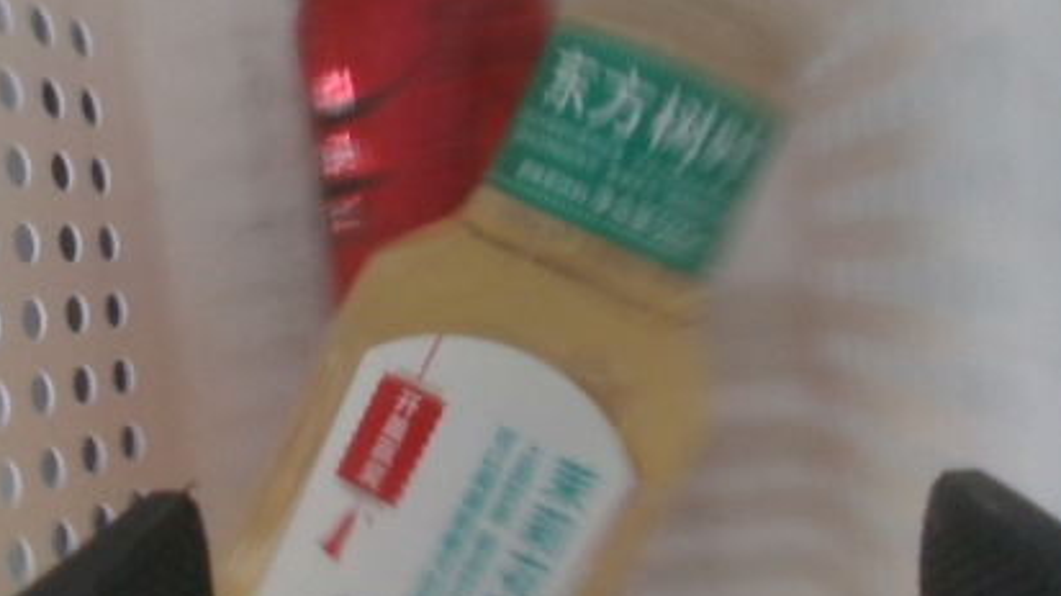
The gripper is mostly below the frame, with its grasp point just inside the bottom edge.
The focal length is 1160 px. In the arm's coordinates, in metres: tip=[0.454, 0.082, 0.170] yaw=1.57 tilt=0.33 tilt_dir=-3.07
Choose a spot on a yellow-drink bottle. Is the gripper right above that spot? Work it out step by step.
Yellow-drink bottle: pixel (502, 450)
Where the gripper would land: (563, 452)
Gap right in the picture ≈ -0.010 m
Gap up in the picture ≈ 0.000 m
Picture right, in the arm's axes = (cos(yaw), sin(yaw)) = (cos(1.57), sin(1.57)) = (0.001, 1.000)
Picture up, in the arm's axes = (-sin(yaw), cos(yaw)) = (-1.000, 0.001)
Move = gap right * picture right + gap up * picture up = -0.010 * (0.001, 1.000) + 0.000 * (-1.000, 0.001) = (0.000, -0.010) m
New position = tip + move = (0.454, 0.082) + (0.000, -0.010) = (0.454, 0.072) m
Length of the move = sqrt(0.000^2 + (-0.010)^2) = 0.010 m
Lined up (within 0.02 m)? 0.010 < 0.02, so yes
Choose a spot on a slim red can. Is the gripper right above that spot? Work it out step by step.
Slim red can: pixel (396, 93)
Where the gripper would land: (563, 452)
Gap right in the picture ≈ -0.031 m
Gap up in the picture ≈ 0.065 m
Picture right, in the arm's axes = (cos(yaw), sin(yaw)) = (cos(1.57), sin(1.57)) = (0.001, 1.000)
Picture up, in the arm's axes = (-sin(yaw), cos(yaw)) = (-1.000, 0.001)
Move = gap right * picture right + gap up * picture up = -0.031 * (0.001, 1.000) + 0.065 * (-1.000, 0.001) = (-0.065, -0.031) m
New position = tip + move = (0.454, 0.082) + (-0.065, -0.031) = (0.389, 0.051) m
Length of the move = sqrt((-0.065)^2 + (-0.031)^2) = 0.072 m
Lined up (within 0.02 m)? 0.072 >= 0.02, so no
